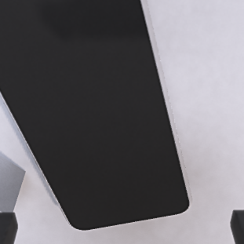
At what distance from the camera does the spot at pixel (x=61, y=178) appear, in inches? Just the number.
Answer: 7.5
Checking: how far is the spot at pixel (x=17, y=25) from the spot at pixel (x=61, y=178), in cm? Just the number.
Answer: 8.4
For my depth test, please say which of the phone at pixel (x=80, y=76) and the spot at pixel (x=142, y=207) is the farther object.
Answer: spot at pixel (x=142, y=207)
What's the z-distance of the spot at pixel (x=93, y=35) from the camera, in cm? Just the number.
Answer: 14.3
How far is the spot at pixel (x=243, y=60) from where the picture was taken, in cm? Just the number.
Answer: 15.9
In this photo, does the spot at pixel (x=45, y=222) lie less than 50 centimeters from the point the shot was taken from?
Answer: yes
